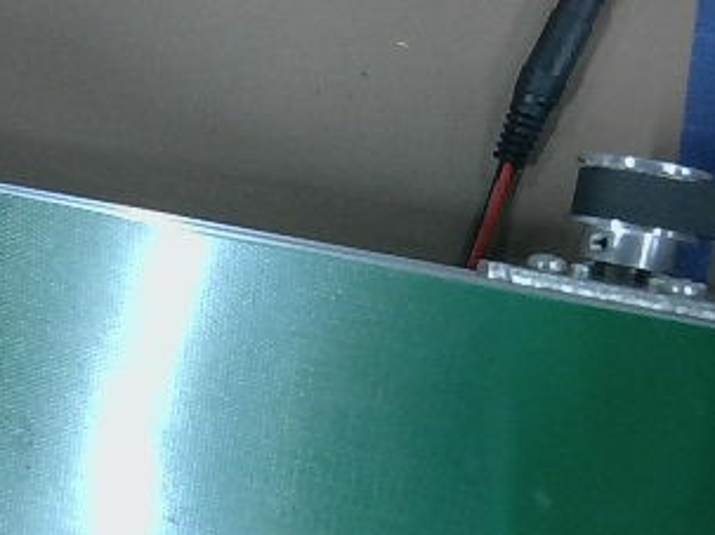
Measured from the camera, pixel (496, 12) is 0.266 meters away.
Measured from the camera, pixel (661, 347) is 0.190 meters away.
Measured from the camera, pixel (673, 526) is 0.191 meters away.
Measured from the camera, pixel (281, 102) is 0.280 meters away.
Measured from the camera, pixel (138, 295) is 0.218 meters away.
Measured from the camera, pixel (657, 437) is 0.191 meters away.
